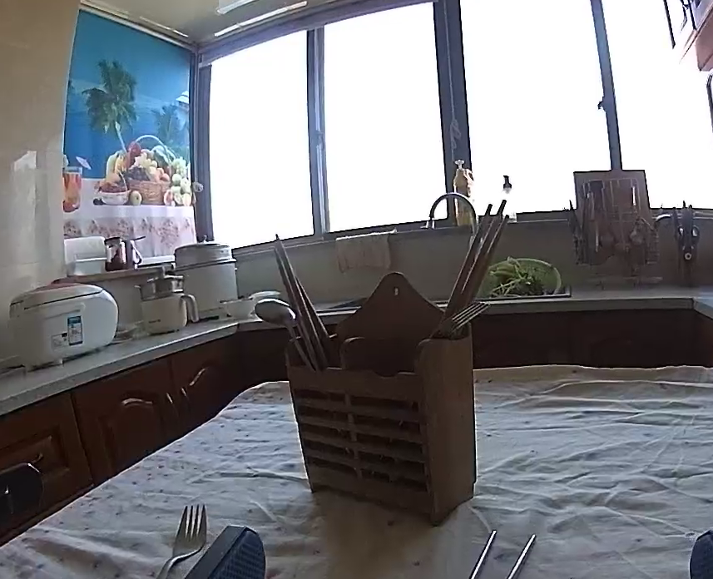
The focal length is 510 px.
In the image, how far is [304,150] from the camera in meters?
2.429

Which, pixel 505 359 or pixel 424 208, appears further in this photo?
pixel 424 208

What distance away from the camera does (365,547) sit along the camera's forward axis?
328mm

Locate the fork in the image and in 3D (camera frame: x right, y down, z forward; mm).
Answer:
(181, 546), at (-150, 192, 356)

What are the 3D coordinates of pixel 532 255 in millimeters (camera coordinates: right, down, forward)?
(653, -138, 1848)

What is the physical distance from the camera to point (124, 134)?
82.83 inches

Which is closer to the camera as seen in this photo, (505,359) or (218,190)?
(505,359)

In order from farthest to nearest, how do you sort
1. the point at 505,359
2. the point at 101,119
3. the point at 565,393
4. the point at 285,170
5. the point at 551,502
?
the point at 285,170, the point at 101,119, the point at 505,359, the point at 565,393, the point at 551,502

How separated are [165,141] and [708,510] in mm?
2589

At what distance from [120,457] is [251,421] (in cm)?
71.6

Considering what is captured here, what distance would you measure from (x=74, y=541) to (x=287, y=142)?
2293 millimetres

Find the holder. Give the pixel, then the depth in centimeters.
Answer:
(384,426), 37.2 centimeters

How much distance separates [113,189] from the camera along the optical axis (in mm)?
2042

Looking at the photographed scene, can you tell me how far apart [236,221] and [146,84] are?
87.6 centimetres

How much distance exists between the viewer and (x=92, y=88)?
190.4cm

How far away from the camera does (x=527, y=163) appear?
2.018m

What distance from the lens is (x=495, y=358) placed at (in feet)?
4.577

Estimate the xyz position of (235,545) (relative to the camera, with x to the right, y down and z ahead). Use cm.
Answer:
(-2.8, 5.2, 9.7)

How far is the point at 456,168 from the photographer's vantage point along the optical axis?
1959 millimetres
